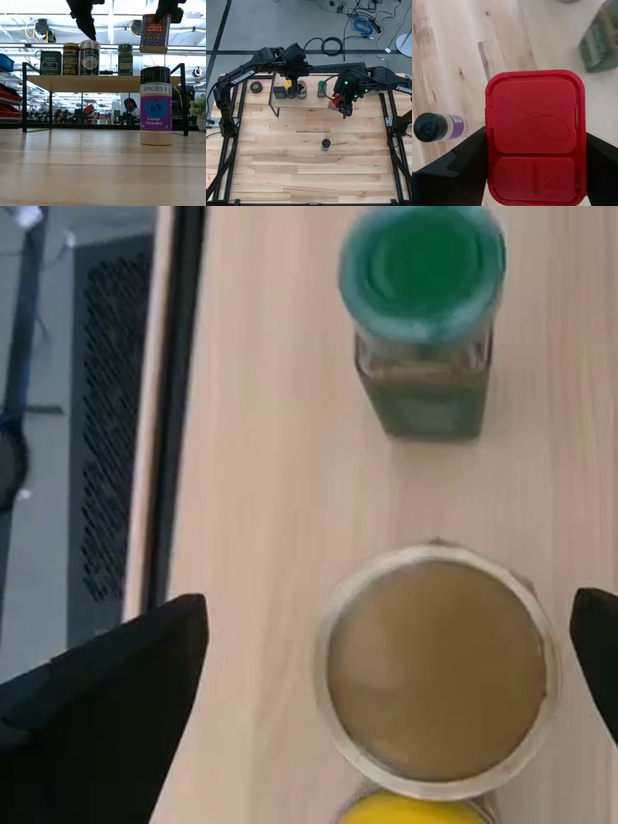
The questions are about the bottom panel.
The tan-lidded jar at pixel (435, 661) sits 3 cm from the gripper's fingertips.
